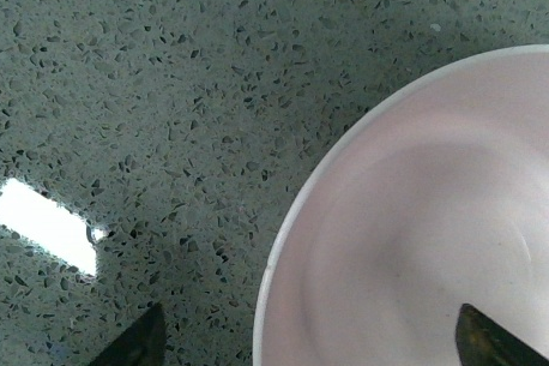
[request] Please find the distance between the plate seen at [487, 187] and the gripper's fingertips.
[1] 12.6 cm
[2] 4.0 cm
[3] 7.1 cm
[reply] 3
